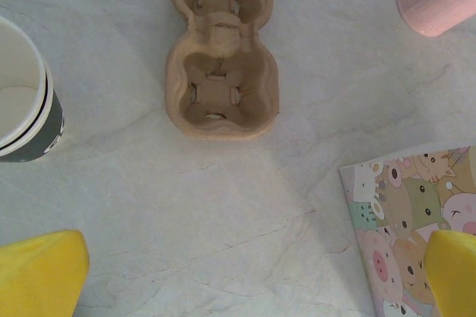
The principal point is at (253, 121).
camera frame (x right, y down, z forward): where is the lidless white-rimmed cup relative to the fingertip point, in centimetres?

(-20.3, -5.5, 18.9)

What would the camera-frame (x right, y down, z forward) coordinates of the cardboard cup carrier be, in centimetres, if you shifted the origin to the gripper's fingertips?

(-3.0, -11.6, 22.3)

